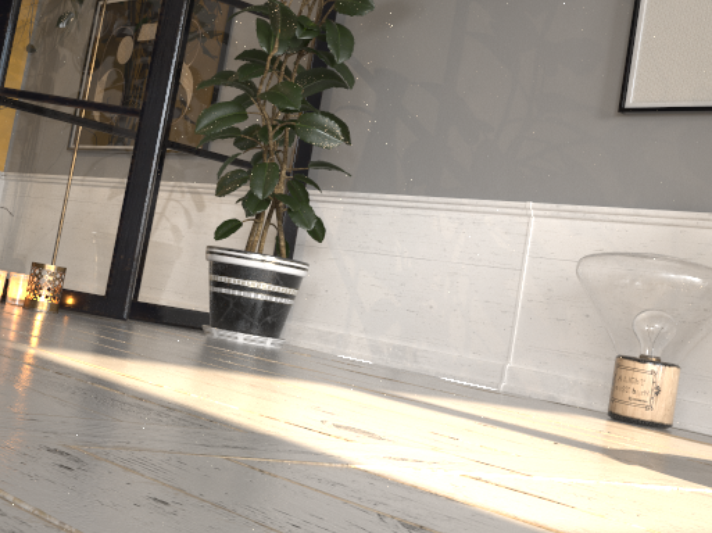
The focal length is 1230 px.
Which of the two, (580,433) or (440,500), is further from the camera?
(580,433)

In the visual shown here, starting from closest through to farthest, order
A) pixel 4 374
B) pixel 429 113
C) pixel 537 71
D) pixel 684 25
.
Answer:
pixel 4 374 < pixel 684 25 < pixel 537 71 < pixel 429 113

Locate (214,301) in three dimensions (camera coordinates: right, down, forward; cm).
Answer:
(-47, 12, 412)

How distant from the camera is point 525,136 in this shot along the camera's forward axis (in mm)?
3995

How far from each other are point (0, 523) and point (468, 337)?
11.1ft

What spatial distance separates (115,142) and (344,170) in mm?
1062

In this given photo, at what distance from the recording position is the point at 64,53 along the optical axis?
3886mm

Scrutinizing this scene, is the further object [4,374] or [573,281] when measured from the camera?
[573,281]

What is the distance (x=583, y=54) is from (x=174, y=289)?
1.68m

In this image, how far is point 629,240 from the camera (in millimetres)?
3630

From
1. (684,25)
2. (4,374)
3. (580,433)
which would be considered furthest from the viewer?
(684,25)

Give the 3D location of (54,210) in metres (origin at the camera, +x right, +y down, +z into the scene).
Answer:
(-0.95, -0.18, 3.86)

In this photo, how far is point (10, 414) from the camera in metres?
1.15

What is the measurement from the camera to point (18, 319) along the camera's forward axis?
2.94 meters

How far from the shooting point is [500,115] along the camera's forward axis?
4.09 m

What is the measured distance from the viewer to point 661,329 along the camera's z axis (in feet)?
10.2

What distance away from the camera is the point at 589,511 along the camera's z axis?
122 centimetres

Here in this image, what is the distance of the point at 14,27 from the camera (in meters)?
3.90

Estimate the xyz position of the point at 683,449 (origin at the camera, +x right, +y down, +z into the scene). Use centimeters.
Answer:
(65, 36, 248)

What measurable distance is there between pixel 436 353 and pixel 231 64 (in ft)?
4.38

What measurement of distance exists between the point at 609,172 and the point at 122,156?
59.6 inches

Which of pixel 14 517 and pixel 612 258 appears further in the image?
pixel 612 258

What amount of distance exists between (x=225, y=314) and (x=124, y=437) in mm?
2952
